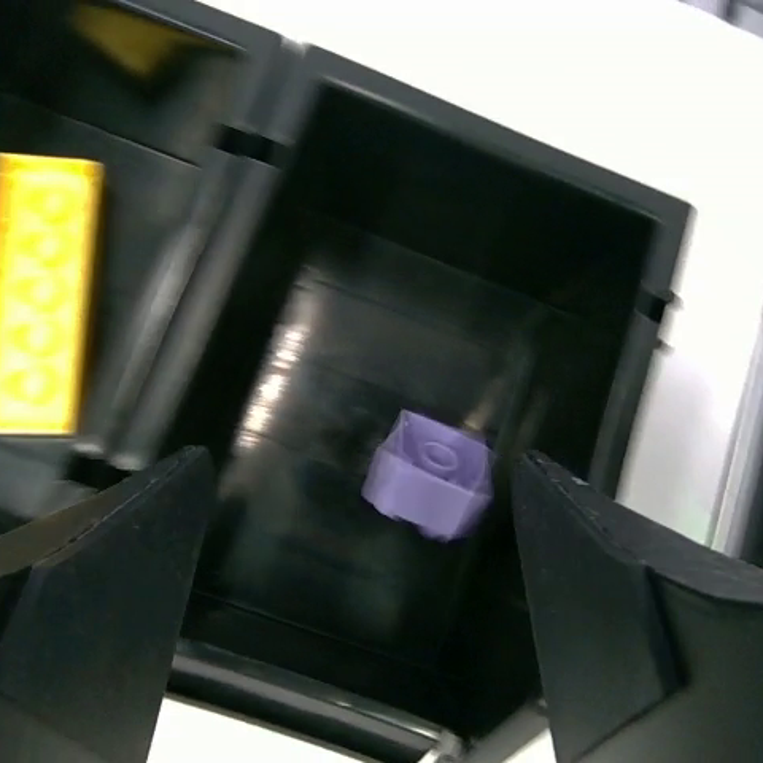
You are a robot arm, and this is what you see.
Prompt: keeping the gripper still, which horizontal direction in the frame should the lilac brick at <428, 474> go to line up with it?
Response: left

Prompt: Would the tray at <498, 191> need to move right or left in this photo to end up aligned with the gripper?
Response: left

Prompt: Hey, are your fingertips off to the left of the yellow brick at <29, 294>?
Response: no

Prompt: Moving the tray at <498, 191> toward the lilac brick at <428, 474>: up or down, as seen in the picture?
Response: down

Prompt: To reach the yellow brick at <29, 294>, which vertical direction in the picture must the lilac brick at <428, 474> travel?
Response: up

